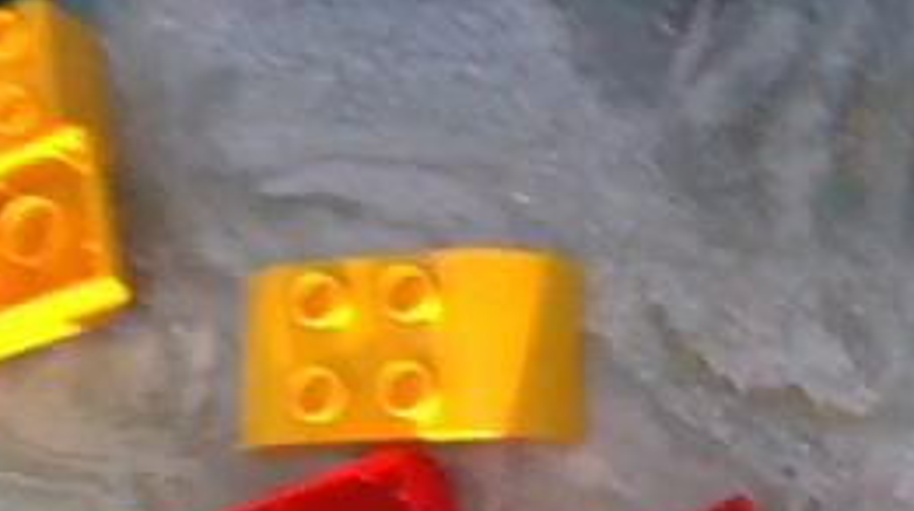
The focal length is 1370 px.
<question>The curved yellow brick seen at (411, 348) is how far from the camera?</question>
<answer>around 22.8 cm</answer>
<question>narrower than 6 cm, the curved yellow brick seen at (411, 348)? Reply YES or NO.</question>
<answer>YES</answer>
